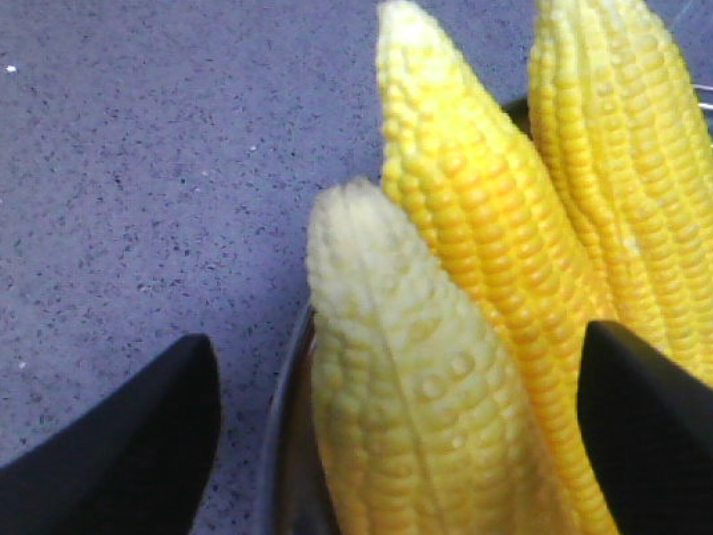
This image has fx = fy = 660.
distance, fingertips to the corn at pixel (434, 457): 2 cm.
